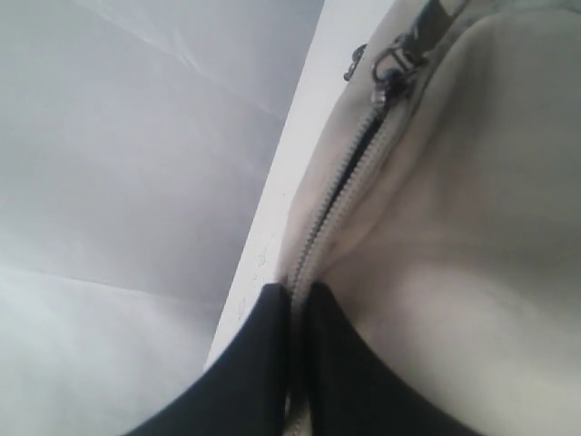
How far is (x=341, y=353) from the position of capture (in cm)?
8.2

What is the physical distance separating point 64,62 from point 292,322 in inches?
14.25

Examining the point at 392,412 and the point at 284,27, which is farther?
the point at 284,27

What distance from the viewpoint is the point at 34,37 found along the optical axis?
1.185ft

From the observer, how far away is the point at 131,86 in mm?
410

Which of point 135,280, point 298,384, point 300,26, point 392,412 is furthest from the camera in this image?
point 300,26

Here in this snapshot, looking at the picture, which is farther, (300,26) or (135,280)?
(300,26)

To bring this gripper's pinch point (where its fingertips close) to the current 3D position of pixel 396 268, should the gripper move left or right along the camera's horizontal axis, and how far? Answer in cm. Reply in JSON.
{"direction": "right", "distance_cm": 3.3}

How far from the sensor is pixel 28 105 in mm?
366

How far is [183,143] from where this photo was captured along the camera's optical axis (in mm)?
448

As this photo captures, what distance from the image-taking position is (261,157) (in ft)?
1.673

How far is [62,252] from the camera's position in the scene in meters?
0.400

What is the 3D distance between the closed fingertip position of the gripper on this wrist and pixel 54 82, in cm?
34.6

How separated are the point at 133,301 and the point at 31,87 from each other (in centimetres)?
21.6

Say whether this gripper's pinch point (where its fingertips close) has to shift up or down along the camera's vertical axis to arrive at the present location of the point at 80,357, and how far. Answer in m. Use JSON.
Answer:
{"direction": "down", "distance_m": 0.119}

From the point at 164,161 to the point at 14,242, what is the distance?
144 millimetres

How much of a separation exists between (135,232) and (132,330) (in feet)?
0.332

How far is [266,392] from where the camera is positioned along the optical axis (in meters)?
0.070

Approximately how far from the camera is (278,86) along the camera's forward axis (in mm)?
506

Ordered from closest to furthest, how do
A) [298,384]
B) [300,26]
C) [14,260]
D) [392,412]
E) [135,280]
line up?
[392,412] → [298,384] → [14,260] → [135,280] → [300,26]

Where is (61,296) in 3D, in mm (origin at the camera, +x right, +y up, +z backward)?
(-206, -89, -406)

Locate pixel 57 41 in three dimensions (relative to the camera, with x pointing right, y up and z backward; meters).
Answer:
(-0.190, 0.128, -0.371)

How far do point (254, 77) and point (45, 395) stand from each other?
0.368 meters

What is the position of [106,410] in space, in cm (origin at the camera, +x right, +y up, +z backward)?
(-18.2, -21.1, -45.0)

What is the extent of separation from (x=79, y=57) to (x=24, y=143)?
85 mm

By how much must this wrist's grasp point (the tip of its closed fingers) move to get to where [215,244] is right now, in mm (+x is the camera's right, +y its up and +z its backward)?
(-83, -20, -374)
